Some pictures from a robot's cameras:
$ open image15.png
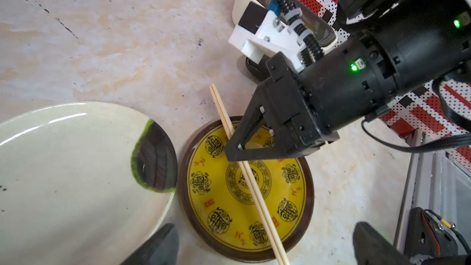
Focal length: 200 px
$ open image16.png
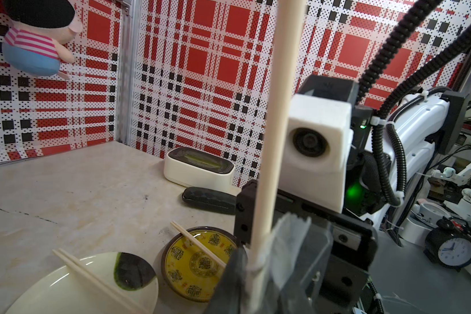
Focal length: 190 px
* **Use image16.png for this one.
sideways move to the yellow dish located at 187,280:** 0.11 m to the left
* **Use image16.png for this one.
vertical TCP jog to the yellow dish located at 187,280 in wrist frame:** 0.23 m down
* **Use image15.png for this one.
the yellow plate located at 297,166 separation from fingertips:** 0.17 m
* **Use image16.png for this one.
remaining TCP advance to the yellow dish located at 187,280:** 0.13 m
